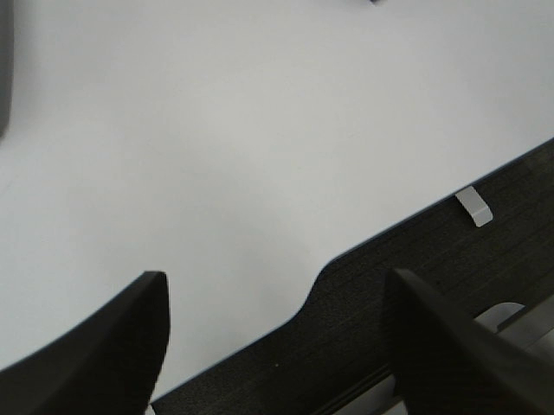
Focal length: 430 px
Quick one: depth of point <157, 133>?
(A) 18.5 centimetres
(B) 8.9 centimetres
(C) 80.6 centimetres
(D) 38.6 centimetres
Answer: D
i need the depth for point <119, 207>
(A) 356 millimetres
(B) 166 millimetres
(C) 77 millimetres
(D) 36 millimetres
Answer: A
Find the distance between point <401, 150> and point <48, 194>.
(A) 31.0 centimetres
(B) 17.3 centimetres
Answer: A
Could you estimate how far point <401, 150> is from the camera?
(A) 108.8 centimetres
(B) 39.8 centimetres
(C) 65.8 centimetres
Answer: B
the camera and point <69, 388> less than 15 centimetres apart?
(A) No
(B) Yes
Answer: B
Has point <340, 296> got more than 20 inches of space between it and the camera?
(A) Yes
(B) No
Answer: A
